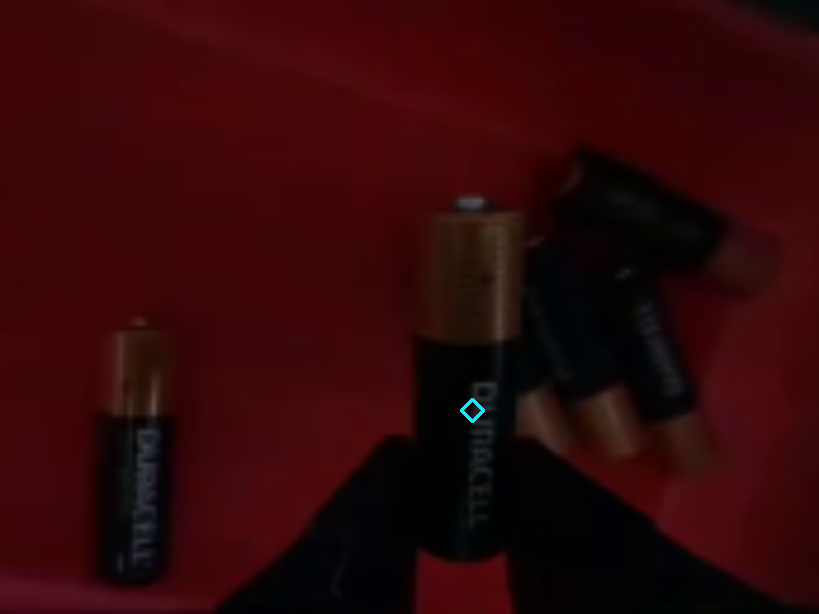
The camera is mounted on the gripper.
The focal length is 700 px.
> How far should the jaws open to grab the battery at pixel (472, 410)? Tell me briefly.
About 1.4 centimeters.
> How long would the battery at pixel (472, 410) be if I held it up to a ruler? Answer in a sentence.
That's around 4.9 centimeters.
